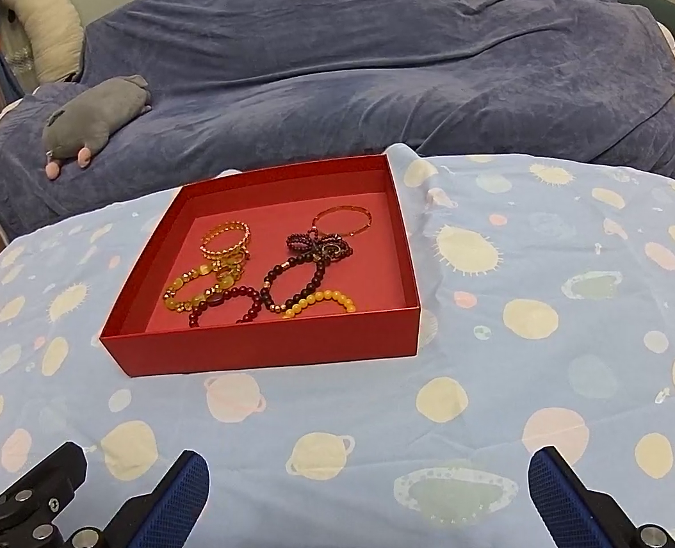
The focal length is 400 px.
[request] Is the surface at (561, 303) less than 20 cm away from where the picture was taken?
[reply] no
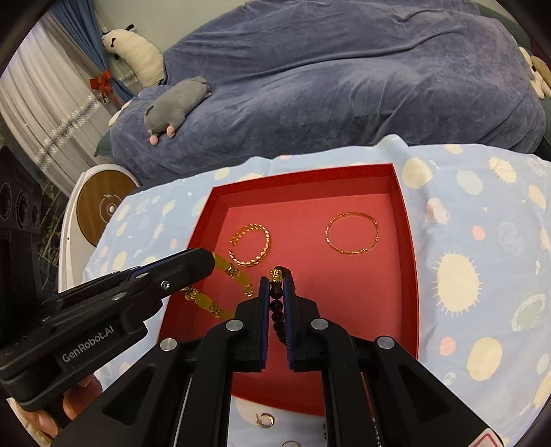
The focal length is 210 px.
[request] Is the surface at (328, 206) less than 40 cm away from where the picture was taken?
[reply] yes
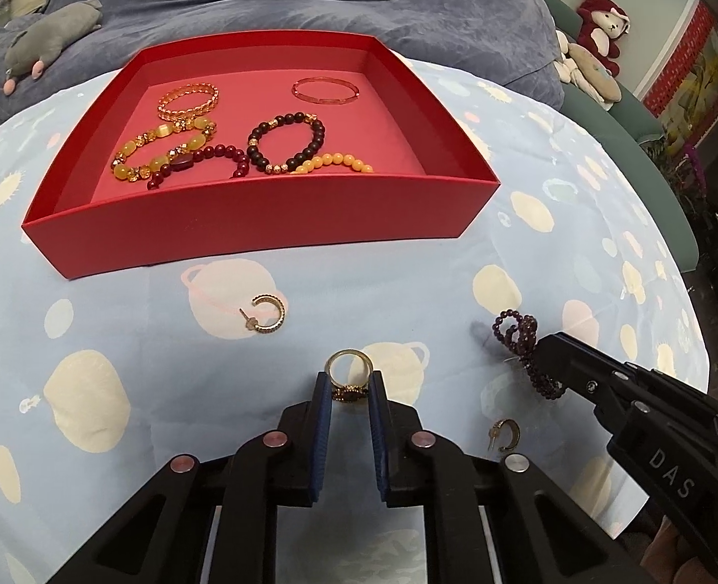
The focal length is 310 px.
[request] Is the surface at (320, 329) less than 30 cm away from where the picture was taken?
[reply] yes
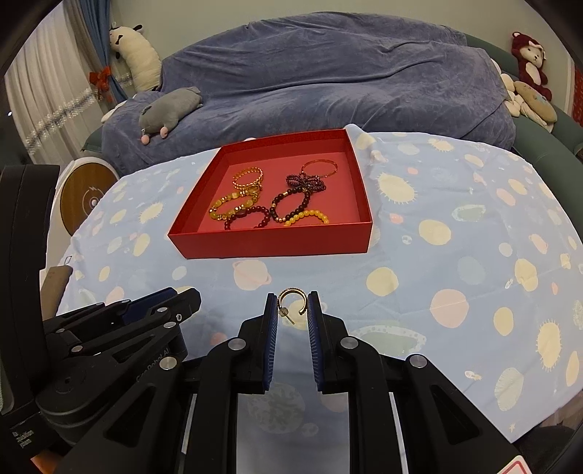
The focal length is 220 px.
[request] Is the surface at (143, 268) less than 20 cm away from where the picture was taken?
[reply] no
